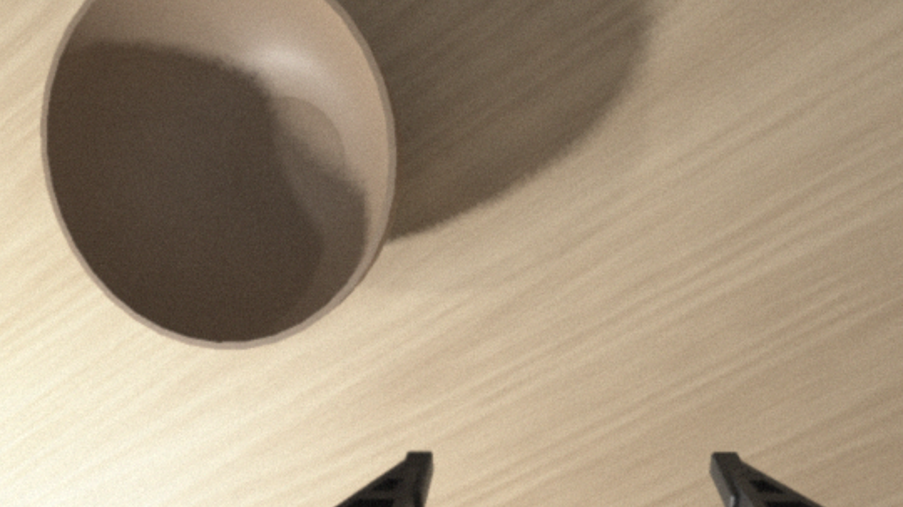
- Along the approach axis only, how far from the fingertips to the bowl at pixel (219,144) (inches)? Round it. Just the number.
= 6
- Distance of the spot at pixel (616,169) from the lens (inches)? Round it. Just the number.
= 10
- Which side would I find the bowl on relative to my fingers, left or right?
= left
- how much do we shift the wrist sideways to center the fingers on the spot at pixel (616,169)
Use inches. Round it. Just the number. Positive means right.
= 1
